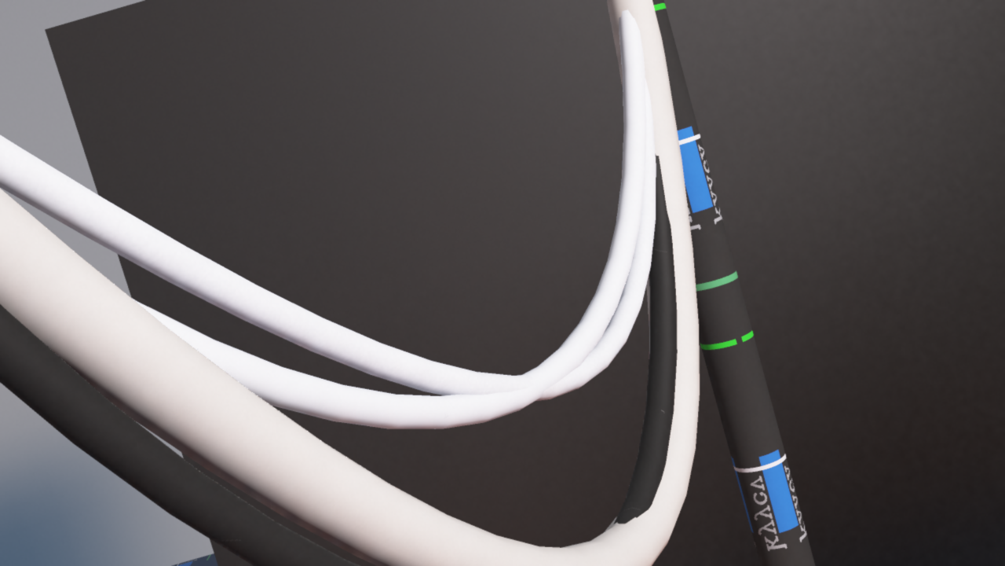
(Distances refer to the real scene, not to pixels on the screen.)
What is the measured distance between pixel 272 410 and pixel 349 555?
671mm

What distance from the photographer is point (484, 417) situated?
274mm

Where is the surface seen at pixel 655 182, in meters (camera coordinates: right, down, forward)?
(0.041, -0.027, 0.380)

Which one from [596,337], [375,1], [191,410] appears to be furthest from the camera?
[375,1]

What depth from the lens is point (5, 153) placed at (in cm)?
17.8

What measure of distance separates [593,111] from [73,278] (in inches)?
26.46

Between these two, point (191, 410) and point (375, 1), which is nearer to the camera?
point (191, 410)

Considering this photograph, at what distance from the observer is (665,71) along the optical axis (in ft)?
1.292

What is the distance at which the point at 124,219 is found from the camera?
195 millimetres

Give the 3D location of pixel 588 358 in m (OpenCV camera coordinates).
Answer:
(0.020, 0.017, 0.323)

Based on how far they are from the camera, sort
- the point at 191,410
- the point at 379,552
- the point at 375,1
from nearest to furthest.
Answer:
1. the point at 191,410
2. the point at 379,552
3. the point at 375,1

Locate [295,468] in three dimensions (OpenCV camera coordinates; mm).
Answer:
(-31, 28, 213)

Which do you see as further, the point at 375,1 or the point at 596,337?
the point at 375,1

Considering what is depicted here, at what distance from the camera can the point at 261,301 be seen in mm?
219

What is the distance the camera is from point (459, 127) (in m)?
0.834

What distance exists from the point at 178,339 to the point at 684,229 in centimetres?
21.1

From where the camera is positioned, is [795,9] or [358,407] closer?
[358,407]

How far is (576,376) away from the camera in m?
0.313

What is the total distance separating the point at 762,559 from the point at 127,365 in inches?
10.83

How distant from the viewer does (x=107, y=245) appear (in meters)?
0.196

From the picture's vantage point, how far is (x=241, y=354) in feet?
0.696

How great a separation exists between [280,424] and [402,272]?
633 millimetres

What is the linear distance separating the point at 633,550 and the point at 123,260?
0.588 m
